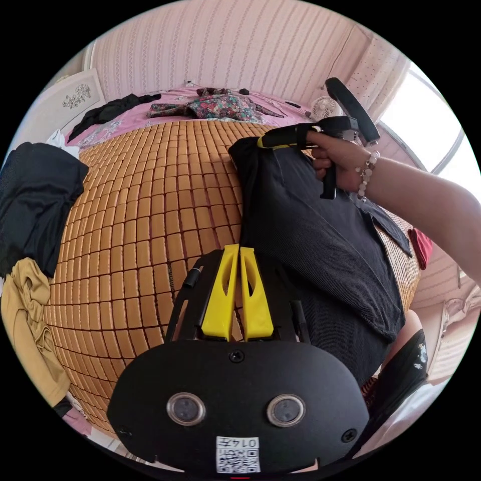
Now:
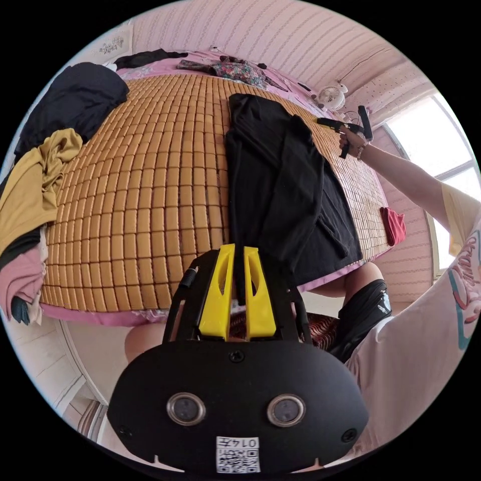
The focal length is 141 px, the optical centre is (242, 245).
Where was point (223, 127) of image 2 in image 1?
[229, 227]
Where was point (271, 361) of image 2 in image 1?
on the gripper
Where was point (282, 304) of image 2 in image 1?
on the gripper
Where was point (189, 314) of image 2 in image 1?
on the gripper
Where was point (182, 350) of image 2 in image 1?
on the gripper
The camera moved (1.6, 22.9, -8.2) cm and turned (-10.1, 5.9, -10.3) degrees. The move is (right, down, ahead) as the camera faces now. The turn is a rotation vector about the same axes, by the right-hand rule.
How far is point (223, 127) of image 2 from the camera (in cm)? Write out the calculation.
Match in image 1: (229, 227)
Lens distortion: too large to triangulate
Depth by eye ≈ 27.9 cm
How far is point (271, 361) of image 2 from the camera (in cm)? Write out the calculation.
Match in image 1: it moves with the camera, so can't triangulate
Depth by eye ≈ 4.3 cm
